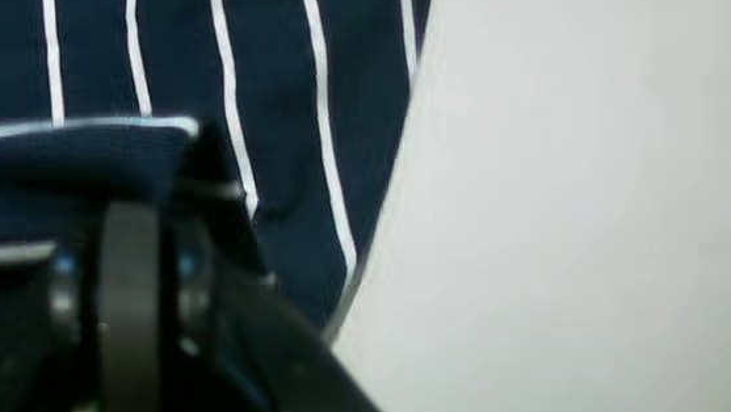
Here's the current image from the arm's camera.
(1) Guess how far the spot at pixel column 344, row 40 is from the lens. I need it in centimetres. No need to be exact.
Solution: About 22 cm.
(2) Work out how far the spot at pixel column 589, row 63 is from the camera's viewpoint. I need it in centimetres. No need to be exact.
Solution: About 24 cm.
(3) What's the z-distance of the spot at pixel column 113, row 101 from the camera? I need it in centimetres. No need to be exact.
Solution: About 21 cm.
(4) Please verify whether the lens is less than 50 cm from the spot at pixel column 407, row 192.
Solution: Yes.
